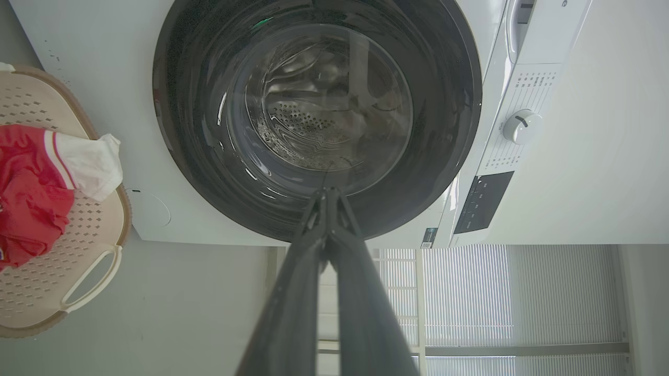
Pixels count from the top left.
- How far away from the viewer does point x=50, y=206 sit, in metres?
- I'd estimate 0.347 metres.
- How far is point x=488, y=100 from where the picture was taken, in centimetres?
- It's 39.7 centimetres away.
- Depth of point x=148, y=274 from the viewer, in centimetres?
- I'd say 68.9 centimetres.
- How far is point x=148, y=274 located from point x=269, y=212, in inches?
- Best guess: 18.3 inches.
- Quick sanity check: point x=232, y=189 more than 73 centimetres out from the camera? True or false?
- False.
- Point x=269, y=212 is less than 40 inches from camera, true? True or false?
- True.
